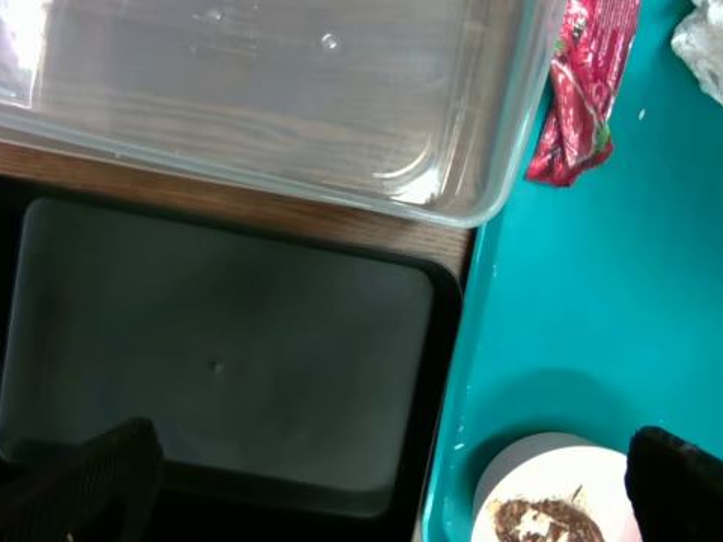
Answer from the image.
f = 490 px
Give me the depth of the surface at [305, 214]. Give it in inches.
Estimated at 11.9 inches.

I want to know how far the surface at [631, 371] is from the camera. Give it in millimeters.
Estimated at 306 millimeters.

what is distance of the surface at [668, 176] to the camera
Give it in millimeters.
About 293 millimeters from the camera.

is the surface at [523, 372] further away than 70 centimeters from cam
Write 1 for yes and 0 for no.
0

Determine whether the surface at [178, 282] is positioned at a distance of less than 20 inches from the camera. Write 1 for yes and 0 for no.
1

